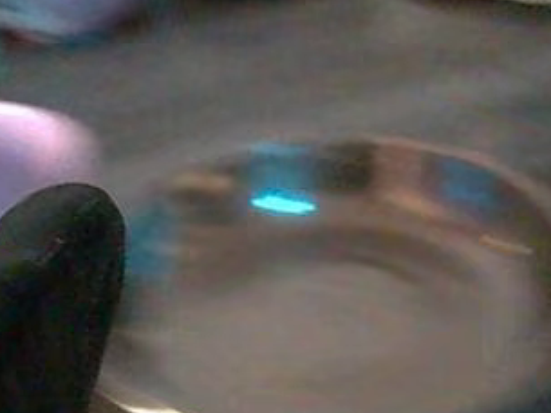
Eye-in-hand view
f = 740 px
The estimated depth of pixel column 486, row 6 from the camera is 511 mm.
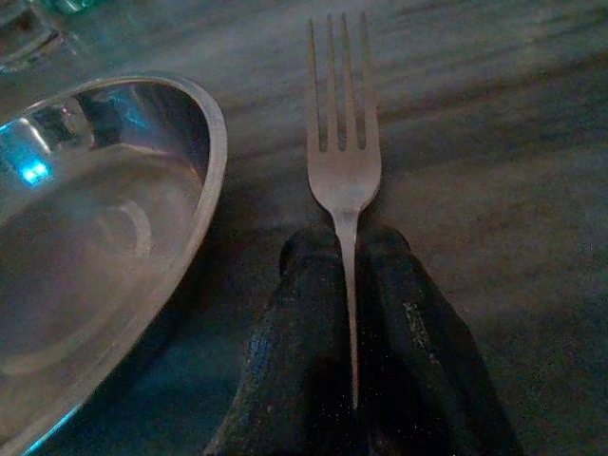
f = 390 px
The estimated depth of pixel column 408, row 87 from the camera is 136 mm.
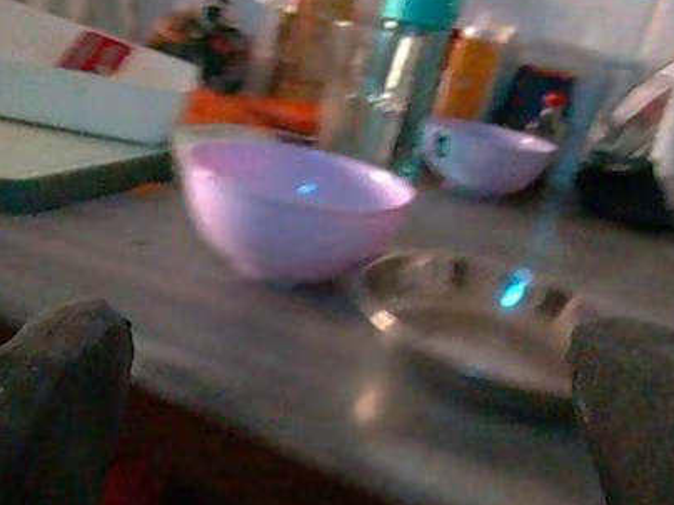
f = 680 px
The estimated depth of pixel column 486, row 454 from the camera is 272 mm.
